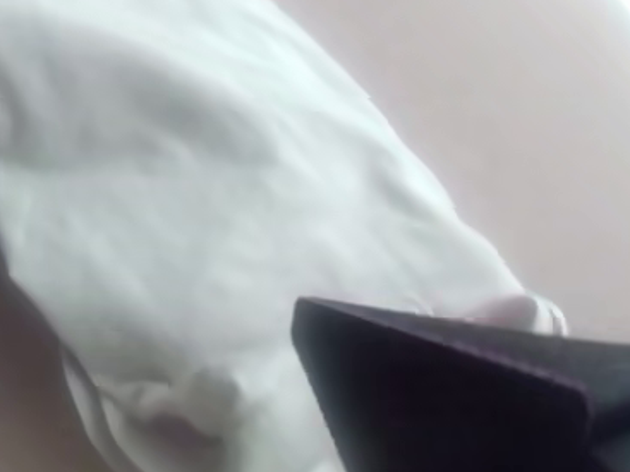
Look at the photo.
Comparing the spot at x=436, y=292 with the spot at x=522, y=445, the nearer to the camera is the spot at x=522, y=445.
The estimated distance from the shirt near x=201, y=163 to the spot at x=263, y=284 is forty-five millimetres.
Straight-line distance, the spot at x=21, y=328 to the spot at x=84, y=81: one hundred eighteen millimetres.
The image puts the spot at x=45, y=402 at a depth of two hundred thirty millimetres.
